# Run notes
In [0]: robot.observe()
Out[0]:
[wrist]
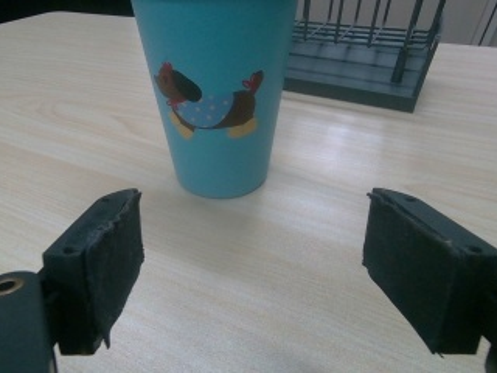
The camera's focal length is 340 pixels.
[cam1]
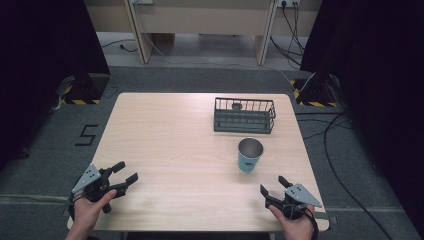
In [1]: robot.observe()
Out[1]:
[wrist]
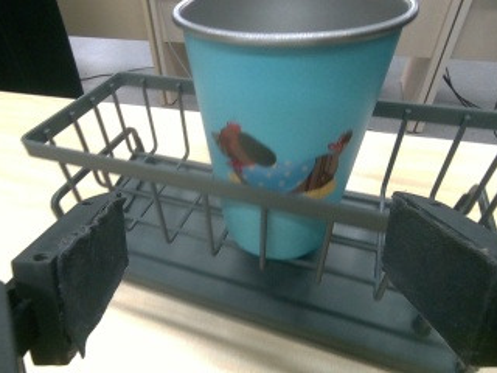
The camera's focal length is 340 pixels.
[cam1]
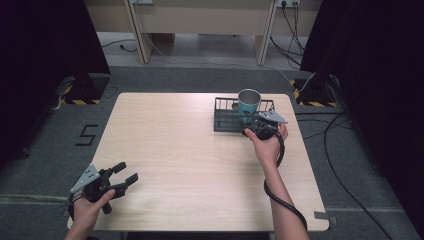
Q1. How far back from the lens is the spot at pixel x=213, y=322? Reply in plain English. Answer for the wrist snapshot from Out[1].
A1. About 19.8 centimetres from the camera.

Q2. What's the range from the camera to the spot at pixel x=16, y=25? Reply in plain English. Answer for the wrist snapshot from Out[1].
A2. Approximately 113.4 centimetres.

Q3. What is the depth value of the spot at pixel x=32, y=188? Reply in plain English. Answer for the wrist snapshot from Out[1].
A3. Around 29.2 centimetres.

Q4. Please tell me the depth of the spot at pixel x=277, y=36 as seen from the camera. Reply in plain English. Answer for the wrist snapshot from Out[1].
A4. Around 9.7 centimetres.

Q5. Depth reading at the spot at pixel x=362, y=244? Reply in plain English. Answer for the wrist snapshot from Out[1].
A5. Depth: 20.2 centimetres.

